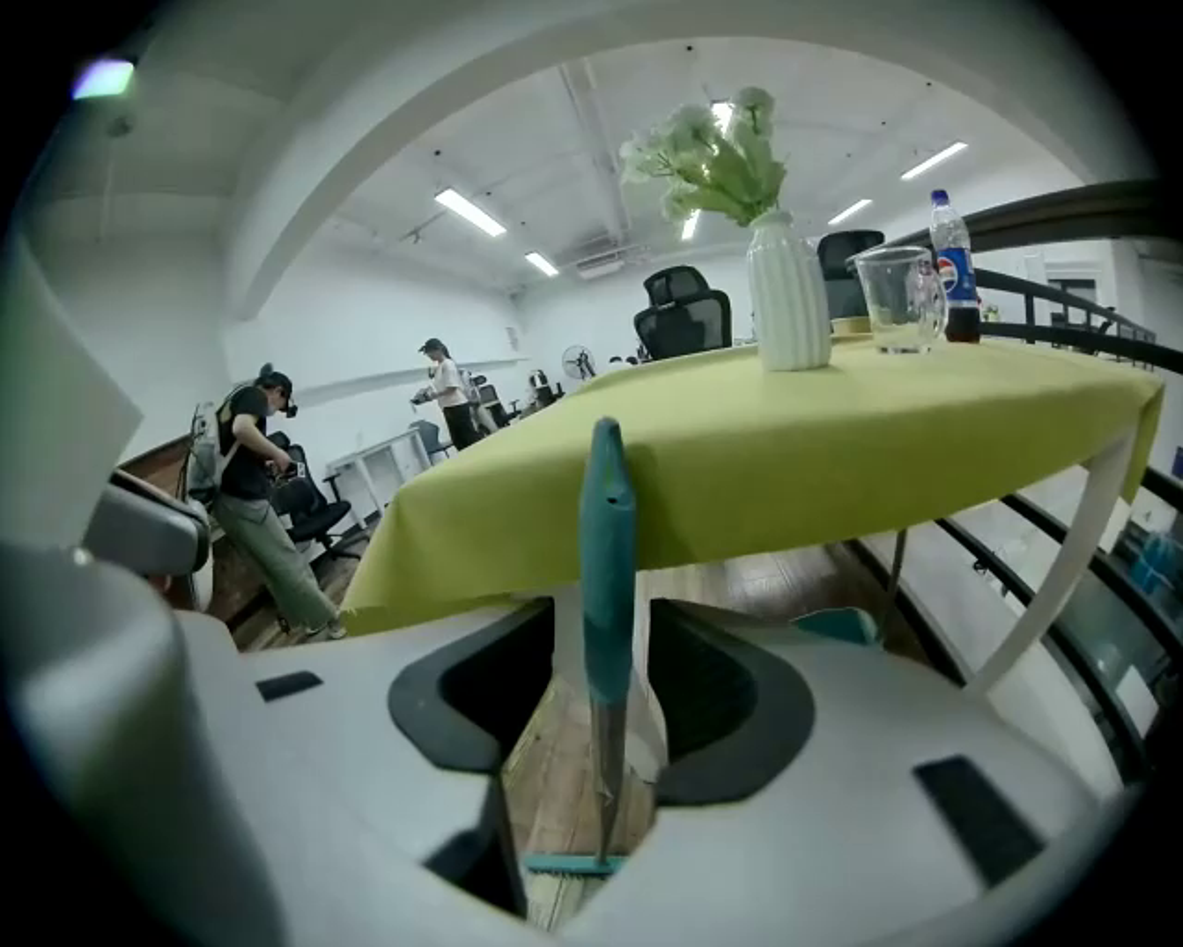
Operator: What's the teal handle seen at (x=605, y=502)'s width in centimeters?
Robot: 1.7 centimeters.
Operator: distance from camera to the teal handle seen at (x=605, y=502) in centimeters?
Robot: 8.1 centimeters.
Operator: Let me know the depth of the vase seen at (x=790, y=311). Give it in centimeters.
Robot: 16.9 centimeters.
